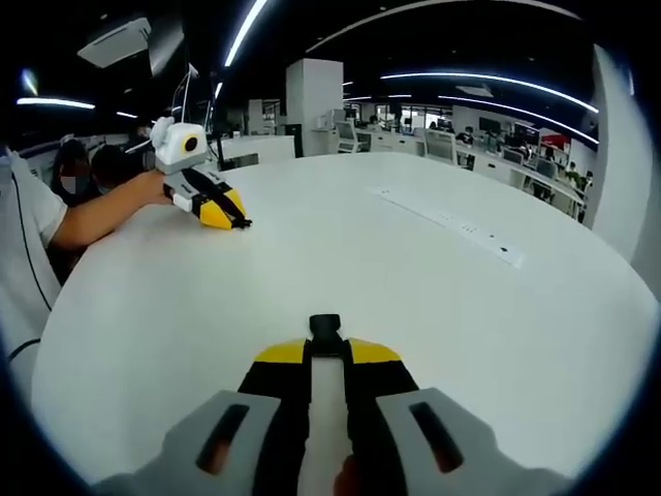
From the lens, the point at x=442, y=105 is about 405.2 cm away.
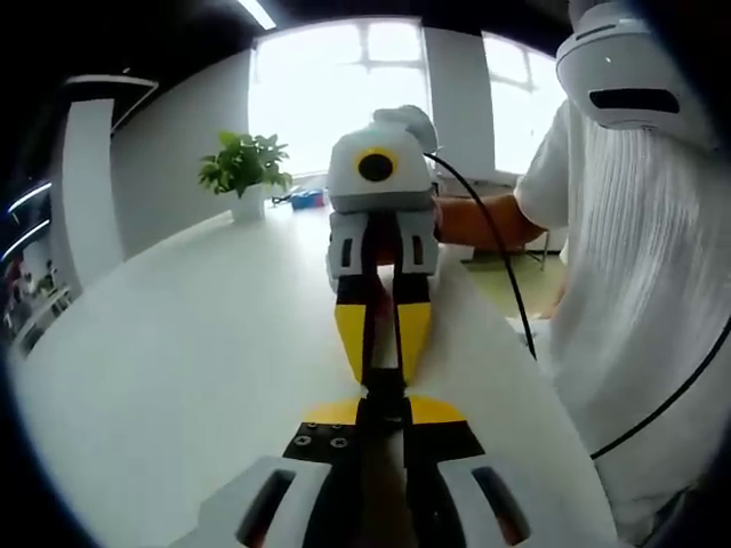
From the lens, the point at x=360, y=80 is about 157.8 cm away.
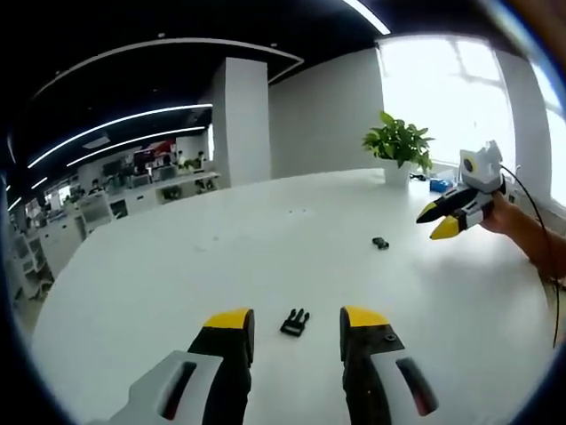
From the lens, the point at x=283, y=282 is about 22.2 cm away.
